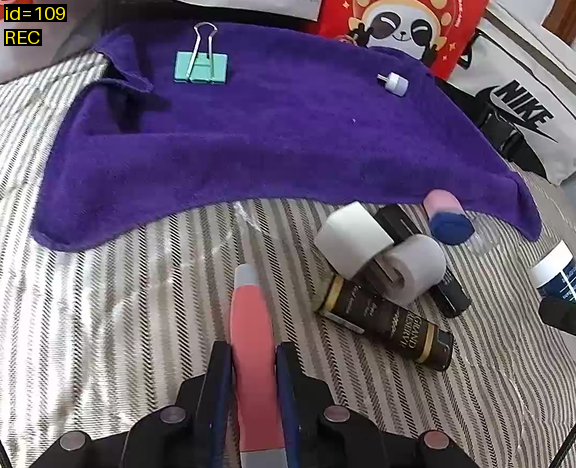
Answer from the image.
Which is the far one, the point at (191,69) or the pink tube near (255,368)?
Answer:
The point at (191,69)
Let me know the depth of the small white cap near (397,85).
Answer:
0.327 metres
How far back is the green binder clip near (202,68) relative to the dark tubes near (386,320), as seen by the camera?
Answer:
0.091 metres
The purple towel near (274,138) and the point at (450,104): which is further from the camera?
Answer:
The point at (450,104)
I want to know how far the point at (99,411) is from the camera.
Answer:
0.097 metres
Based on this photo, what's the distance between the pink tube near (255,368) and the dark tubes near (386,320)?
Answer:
0.071 metres
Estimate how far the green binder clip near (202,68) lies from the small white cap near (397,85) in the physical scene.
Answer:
0.212 metres
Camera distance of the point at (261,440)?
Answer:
0.096 metres
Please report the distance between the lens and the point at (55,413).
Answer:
0.089 metres
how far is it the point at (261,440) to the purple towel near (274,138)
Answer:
0.137 metres
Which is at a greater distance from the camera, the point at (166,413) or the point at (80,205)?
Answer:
The point at (80,205)
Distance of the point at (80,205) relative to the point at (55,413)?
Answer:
0.095 metres
